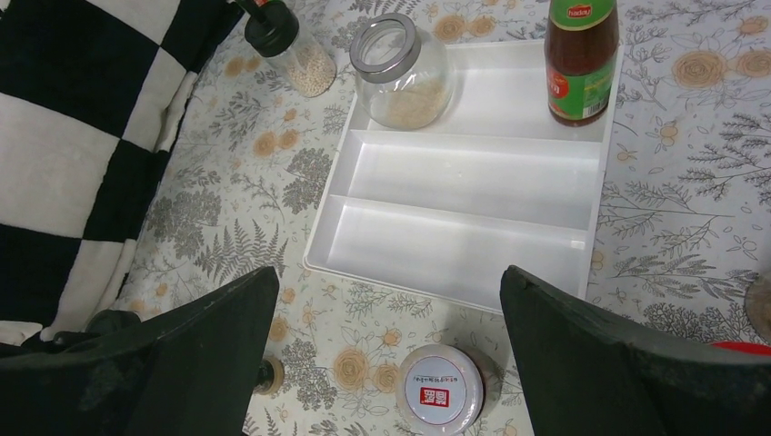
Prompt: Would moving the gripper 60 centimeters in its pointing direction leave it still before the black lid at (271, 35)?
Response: no

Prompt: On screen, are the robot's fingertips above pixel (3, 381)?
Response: Yes.

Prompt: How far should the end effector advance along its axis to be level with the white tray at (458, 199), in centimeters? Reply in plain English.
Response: The forward offset of the white tray at (458, 199) from the gripper's fingertips along the gripper's axis is 20 centimeters.

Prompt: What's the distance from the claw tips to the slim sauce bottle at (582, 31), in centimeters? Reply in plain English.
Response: The gap from the gripper tips to the slim sauce bottle at (582, 31) is around 24 centimeters.

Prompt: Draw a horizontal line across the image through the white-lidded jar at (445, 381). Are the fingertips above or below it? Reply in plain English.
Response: In the image, the fingertips are above the white-lidded jar at (445, 381).

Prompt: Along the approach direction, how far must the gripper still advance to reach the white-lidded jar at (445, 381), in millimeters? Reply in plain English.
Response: The approach depth from the fingertips to the white-lidded jar at (445, 381) is about 7 millimeters.

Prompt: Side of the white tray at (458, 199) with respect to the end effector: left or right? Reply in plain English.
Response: Compared with the jaws, the white tray at (458, 199) is off to the right.

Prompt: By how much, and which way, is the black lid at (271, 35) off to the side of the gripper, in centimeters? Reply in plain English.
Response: Measured left/right from the fingertips, the black lid at (271, 35) sits 13 centimeters to the left.

